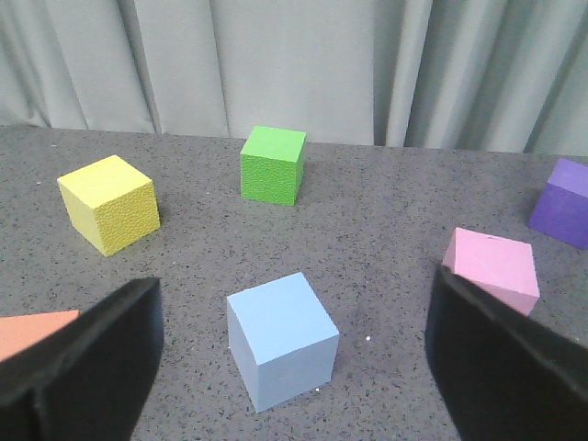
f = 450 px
The yellow cube is approximately 90 mm in width.
Of the two, the yellow cube and the pale blue block, the farther is the yellow cube.
